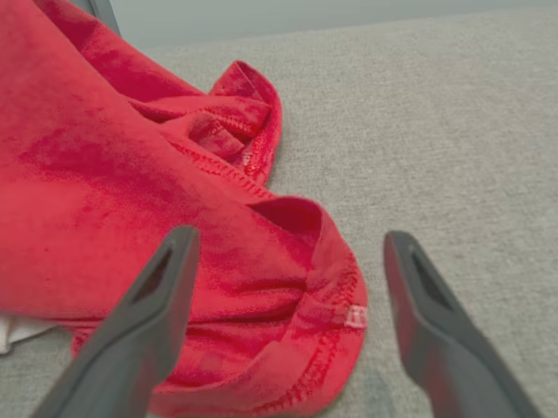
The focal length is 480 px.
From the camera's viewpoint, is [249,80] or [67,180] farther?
[249,80]

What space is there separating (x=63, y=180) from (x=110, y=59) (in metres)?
0.063

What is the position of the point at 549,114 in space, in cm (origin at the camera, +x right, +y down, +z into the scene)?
(13.1, -4.6, 22.4)

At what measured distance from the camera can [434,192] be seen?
0.190 metres

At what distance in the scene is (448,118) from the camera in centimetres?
22.7

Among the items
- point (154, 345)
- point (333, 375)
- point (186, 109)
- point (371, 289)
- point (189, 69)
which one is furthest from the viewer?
point (189, 69)

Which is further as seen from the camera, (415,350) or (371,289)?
(371,289)

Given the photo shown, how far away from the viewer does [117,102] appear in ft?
0.505

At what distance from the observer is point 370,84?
0.261 m

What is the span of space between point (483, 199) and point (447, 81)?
99mm

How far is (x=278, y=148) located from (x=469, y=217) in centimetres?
9.0

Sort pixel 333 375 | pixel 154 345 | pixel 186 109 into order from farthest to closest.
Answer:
pixel 186 109, pixel 333 375, pixel 154 345

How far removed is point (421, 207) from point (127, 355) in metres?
0.137

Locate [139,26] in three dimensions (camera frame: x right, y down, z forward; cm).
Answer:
(-18.1, -23.8, 62.4)

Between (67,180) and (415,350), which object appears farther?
(67,180)

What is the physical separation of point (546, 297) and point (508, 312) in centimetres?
1.5

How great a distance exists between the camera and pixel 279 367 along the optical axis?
0.125m

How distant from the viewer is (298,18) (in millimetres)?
614

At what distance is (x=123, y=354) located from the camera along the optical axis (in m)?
0.075

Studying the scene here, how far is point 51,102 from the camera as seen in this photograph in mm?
157

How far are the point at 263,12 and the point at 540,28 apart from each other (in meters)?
0.381

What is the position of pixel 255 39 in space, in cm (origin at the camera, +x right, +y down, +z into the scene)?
(-1.7, -12.4, 35.0)

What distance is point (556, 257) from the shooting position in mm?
161
